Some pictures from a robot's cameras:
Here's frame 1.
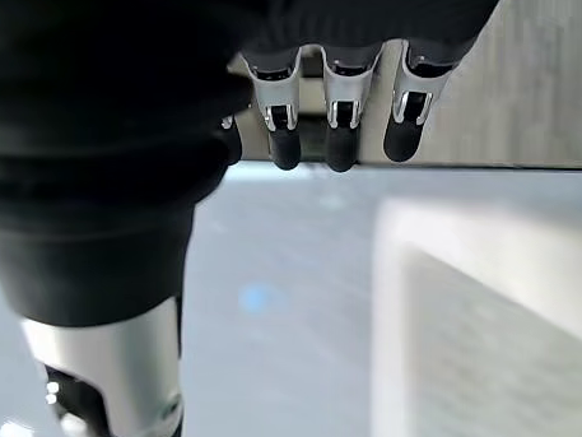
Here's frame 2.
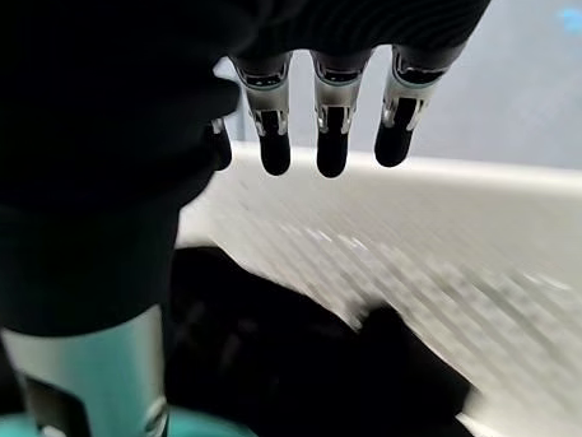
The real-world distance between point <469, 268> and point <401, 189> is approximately six centimetres.
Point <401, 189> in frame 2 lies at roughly twenty-four centimetres from the camera.
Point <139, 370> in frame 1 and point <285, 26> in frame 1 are eight centimetres apart.
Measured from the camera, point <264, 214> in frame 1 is forty-seven centimetres away.
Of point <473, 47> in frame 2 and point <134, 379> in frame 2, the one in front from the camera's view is point <134, 379> in frame 2.
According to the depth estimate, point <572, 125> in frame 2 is forty centimetres from the camera.
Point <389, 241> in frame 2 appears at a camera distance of twenty-five centimetres.
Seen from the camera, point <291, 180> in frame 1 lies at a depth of forty-eight centimetres.
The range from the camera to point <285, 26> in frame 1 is seven centimetres.
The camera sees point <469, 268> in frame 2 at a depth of twenty-two centimetres.
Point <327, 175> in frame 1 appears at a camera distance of forty-seven centimetres.
